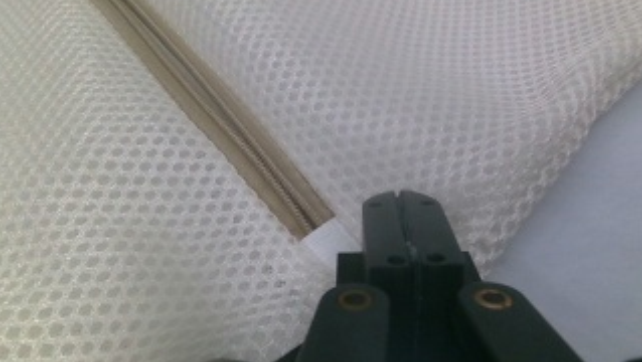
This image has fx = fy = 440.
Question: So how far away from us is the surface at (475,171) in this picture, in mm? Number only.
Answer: 98

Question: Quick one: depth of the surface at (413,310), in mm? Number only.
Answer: 73

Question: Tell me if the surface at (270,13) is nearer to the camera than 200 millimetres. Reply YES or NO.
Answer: YES.

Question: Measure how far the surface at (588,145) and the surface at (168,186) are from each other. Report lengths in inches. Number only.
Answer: 4.6

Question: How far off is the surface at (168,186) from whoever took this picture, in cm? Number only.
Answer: 10.4

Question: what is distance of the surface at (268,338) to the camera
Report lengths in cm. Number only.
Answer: 8.9

